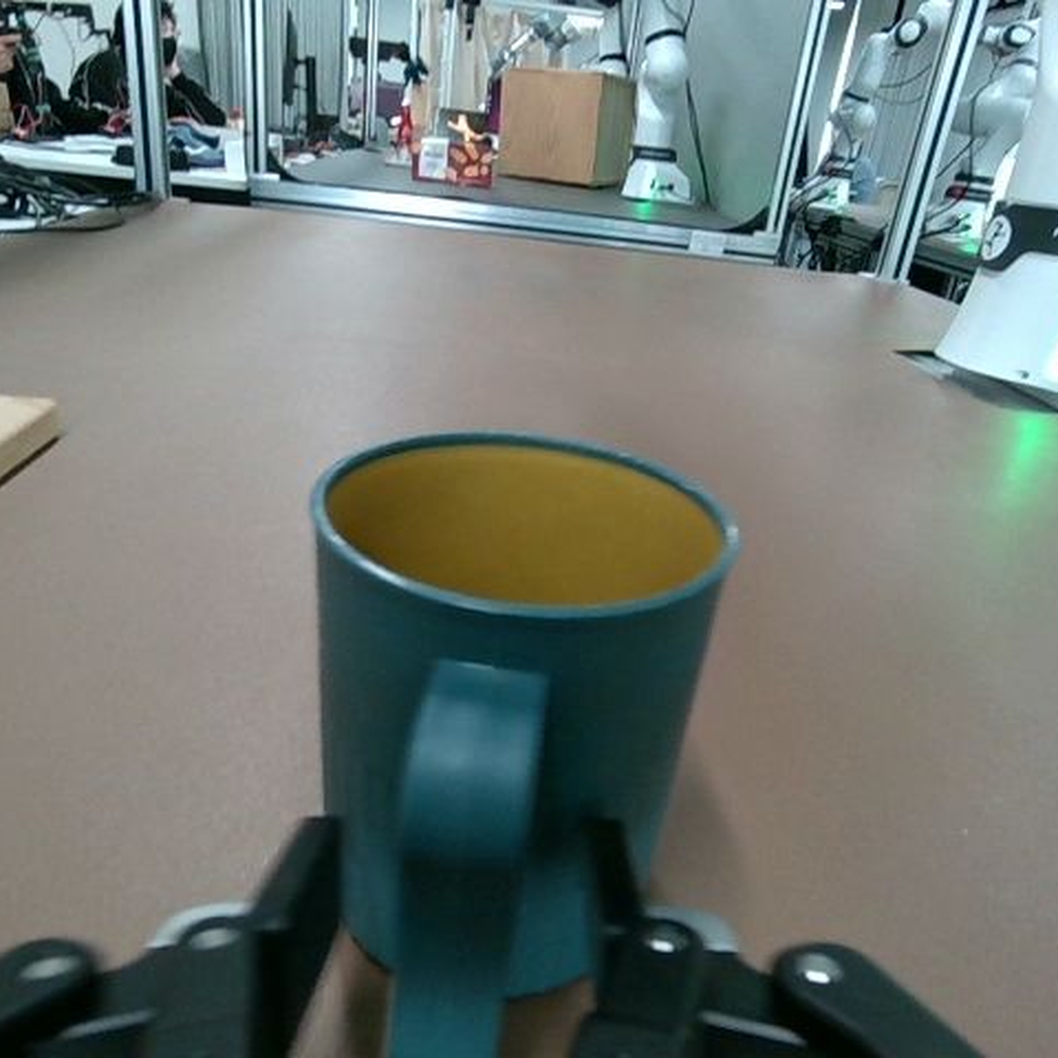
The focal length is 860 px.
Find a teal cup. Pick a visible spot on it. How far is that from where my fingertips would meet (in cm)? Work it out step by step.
Where the fingertips would meet: at (462, 861), depth ≈ 16.4 cm
Teal cup: at (521, 585), depth ≈ 20.5 cm
Ahead = object depth − fingertip depth = 20.5 − 16.4 = 4.1 cm
Right of the fingertips ≈ 1.2 cm
Down from the fingertips ≈ -5.1 cm
Distance = √(ahead² + right² + down²) = √(4.1² + 1.2² + (-5.1)²) = 6.7 cm
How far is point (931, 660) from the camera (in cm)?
31.1
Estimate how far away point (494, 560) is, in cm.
20.3
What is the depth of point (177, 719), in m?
0.24
